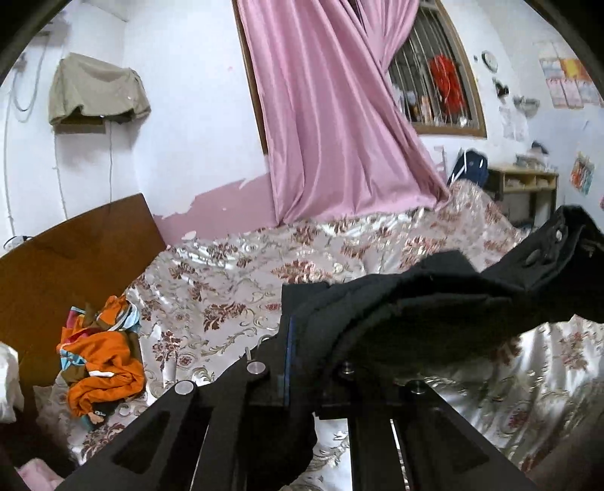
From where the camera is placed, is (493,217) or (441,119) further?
(441,119)

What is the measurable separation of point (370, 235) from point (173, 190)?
4.178 feet

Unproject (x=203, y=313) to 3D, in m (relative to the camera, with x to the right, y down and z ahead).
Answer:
(-0.300, 0.162, 0.682)

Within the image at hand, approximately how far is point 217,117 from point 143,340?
4.213ft

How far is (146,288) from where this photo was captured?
975 millimetres

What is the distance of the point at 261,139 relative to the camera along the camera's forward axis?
1.244 metres

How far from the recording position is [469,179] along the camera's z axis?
1.134 m

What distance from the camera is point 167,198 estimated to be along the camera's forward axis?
1379 millimetres

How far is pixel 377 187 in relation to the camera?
1.286 metres

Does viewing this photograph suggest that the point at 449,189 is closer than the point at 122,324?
No

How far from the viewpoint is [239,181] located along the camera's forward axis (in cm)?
135.4

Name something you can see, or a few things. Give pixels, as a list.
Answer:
- floral bedspread (226,283)
- black garment (415,302)

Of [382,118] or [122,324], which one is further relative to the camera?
[382,118]

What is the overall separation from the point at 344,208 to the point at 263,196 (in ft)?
1.669

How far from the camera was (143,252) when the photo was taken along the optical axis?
119.1 cm

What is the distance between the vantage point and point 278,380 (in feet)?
0.254

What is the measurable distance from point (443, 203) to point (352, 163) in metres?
0.610

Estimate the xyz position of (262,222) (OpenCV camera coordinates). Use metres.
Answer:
(-0.226, -0.253, 1.445)
